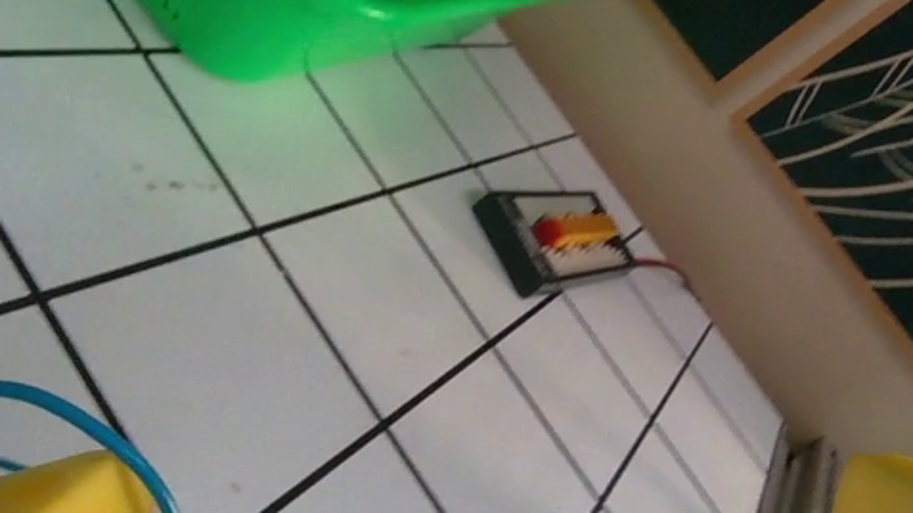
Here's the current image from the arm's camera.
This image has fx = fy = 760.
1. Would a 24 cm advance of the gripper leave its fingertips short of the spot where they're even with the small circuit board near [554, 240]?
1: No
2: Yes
2: Yes
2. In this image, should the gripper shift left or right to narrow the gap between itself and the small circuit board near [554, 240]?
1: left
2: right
2: right
